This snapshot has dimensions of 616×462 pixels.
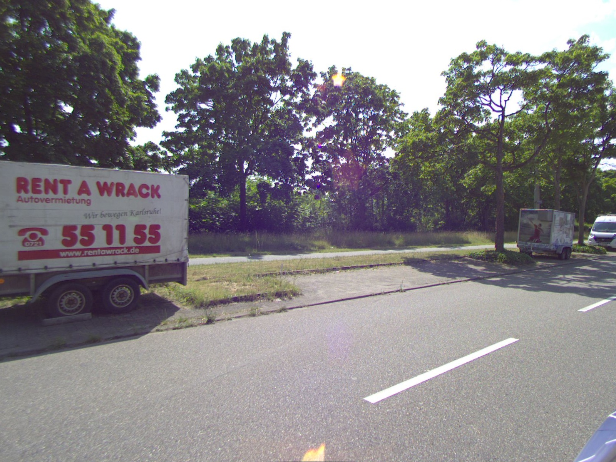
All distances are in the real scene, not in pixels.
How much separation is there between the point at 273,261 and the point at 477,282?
6138 mm

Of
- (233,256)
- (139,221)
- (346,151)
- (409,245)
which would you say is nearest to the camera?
(139,221)

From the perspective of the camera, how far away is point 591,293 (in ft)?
29.7

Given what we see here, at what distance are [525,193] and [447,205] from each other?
945 cm

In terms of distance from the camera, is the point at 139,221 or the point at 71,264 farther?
the point at 139,221

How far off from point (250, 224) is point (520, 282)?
21.4 m

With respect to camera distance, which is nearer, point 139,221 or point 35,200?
point 35,200

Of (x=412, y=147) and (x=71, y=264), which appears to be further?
(x=412, y=147)

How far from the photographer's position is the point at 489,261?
15.7m

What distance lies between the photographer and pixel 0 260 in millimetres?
5467

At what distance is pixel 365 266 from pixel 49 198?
929 cm

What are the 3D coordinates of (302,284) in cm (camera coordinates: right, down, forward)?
(-13, 126, 942)

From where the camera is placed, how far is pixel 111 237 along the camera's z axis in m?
6.33

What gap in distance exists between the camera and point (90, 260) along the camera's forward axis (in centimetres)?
617

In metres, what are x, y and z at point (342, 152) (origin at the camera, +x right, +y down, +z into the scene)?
(2.54, -5.58, 28.24)

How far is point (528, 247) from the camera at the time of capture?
59.2ft

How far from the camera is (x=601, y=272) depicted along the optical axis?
13.6 m

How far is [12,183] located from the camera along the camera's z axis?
18.1 feet

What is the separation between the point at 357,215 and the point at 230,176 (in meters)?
16.9

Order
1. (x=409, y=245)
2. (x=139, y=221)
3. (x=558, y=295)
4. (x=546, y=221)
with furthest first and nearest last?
(x=409, y=245)
(x=546, y=221)
(x=558, y=295)
(x=139, y=221)

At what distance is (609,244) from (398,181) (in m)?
15.5

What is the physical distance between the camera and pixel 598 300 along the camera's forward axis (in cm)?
817

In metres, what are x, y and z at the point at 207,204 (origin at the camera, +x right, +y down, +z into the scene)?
(-6.93, -1.77, 26.62)
